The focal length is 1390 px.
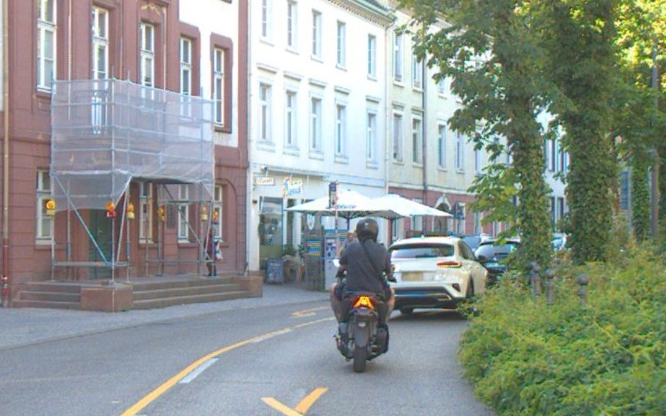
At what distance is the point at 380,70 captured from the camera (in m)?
57.9

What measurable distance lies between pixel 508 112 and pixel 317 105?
3171 cm

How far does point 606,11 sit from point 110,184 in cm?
1209

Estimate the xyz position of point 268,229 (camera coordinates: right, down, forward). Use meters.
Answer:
(-2.21, 0.70, 47.53)

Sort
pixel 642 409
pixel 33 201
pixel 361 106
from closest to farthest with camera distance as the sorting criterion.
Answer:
pixel 642 409, pixel 33 201, pixel 361 106

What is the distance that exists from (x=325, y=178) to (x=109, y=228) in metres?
16.6

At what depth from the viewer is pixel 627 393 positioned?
28.4 feet

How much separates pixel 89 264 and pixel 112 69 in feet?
18.6

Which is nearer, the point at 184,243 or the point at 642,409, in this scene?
the point at 642,409

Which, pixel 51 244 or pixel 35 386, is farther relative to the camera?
pixel 51 244

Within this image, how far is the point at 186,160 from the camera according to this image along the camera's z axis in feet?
114

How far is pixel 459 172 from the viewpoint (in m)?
67.4

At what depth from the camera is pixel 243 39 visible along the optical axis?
43.9m

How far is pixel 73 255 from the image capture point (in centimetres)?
3293

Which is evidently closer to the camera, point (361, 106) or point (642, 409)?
point (642, 409)

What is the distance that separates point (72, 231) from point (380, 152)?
1032 inches

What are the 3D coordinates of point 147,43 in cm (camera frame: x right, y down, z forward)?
(-509, -430, 3811)

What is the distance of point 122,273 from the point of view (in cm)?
3552

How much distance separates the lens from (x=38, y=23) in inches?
1256

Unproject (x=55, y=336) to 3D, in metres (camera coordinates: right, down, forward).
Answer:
(-4.66, 2.06, 23.20)

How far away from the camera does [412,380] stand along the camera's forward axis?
49.6ft

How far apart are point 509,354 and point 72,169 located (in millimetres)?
20871

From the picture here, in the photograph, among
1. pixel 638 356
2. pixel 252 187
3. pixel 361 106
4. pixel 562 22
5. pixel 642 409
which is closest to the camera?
pixel 642 409
